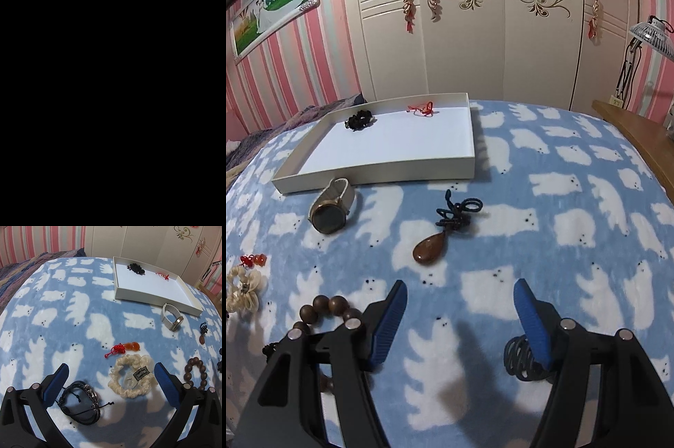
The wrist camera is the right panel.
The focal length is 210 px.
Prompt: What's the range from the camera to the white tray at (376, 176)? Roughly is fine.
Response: 25 centimetres.

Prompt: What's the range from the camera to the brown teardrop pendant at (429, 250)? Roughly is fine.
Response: 19 centimetres.

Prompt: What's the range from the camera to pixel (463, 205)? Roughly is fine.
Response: 21 centimetres.

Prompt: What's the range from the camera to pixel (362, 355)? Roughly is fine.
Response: 6 centimetres.

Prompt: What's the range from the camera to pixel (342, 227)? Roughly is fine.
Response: 22 centimetres.

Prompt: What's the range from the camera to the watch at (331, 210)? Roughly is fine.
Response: 21 centimetres.

